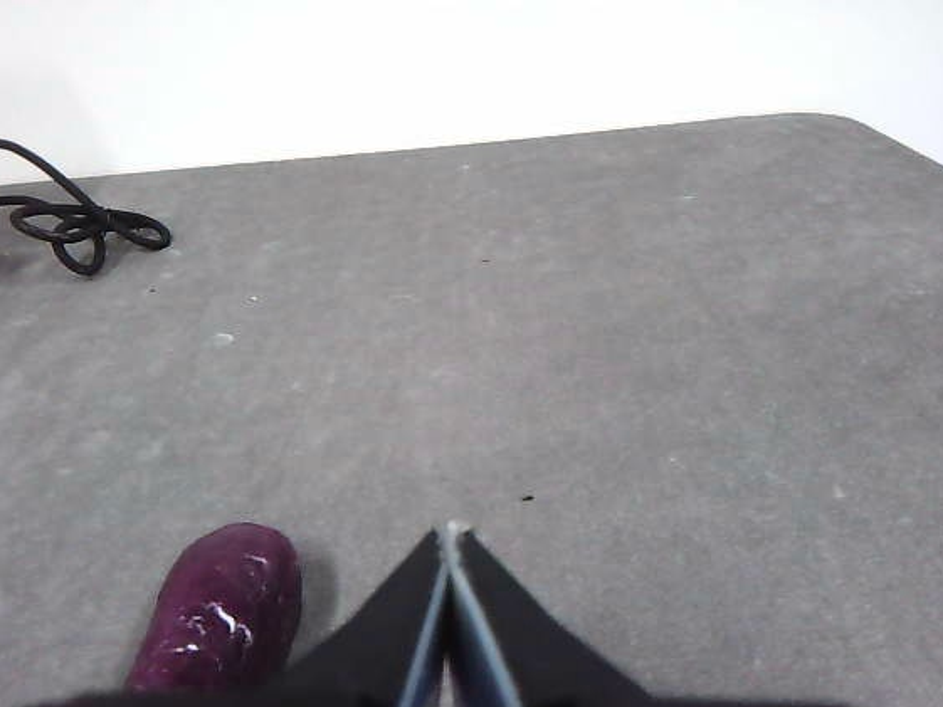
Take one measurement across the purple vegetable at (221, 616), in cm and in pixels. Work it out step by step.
Physical size ≈ 4.2 cm
Opposite edges: (161, 594), (290, 642)
Size in pixels = √((290 − 161)² + (642 − 594)²) = 138 px
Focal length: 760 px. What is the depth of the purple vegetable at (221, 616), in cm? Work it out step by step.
Depth = focal length × physical size / size in pixels = 760 × 4.2 / 138 = 23.1 cm
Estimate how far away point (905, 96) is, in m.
0.76
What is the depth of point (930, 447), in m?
0.32
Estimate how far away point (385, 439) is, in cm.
35.4
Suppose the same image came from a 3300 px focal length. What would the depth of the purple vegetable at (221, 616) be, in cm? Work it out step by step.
Depth = focal length × physical size / size in pixels = 3300 × 4.2 / 138 = 100.4 cm
